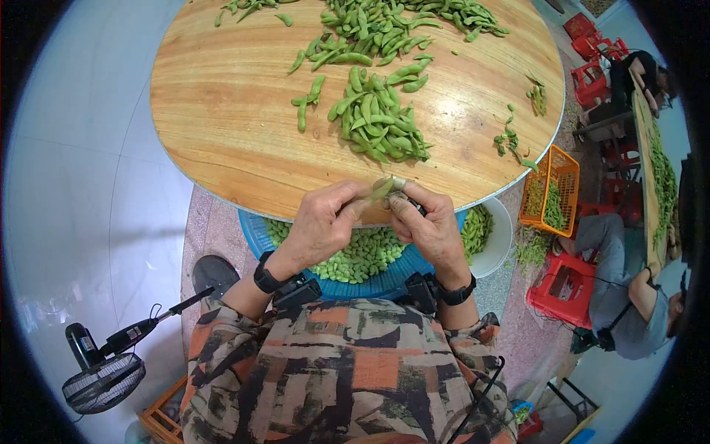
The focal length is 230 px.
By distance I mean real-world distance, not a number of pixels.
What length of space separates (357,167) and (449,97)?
0.650 ft

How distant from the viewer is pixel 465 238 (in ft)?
2.614

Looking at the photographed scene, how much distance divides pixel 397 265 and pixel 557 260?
1.247 metres

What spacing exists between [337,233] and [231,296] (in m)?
0.213

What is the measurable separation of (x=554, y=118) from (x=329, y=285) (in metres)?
0.592

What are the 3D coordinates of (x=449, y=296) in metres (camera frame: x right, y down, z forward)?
(0.139, 0.117, 0.283)

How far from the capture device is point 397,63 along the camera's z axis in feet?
1.050

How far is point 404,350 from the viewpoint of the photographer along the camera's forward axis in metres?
0.239

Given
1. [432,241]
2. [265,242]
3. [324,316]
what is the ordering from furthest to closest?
[265,242], [324,316], [432,241]

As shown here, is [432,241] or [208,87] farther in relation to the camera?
[208,87]

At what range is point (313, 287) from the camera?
0.978 feet

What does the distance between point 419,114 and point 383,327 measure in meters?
0.320

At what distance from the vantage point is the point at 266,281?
27.2 cm

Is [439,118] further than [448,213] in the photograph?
Yes

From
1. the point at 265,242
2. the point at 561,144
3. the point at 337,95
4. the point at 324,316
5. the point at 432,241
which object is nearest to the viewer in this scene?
the point at 432,241

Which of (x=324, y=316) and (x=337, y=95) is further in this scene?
(x=337, y=95)

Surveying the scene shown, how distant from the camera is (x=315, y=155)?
0.331 m

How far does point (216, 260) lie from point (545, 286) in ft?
6.467

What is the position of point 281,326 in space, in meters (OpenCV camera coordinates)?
(-0.096, 0.155, 0.273)

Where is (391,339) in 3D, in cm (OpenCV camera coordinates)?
(5.2, 16.4, 25.8)

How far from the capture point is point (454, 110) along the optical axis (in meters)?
0.317

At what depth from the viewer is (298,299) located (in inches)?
11.80

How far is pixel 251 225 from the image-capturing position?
0.394m
